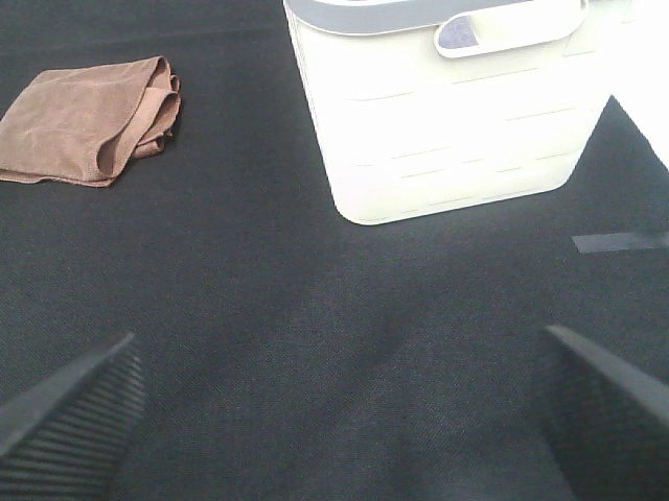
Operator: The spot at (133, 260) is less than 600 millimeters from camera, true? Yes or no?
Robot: yes
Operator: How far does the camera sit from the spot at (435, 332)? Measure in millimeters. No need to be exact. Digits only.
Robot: 385
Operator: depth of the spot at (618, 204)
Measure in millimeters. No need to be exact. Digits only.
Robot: 448
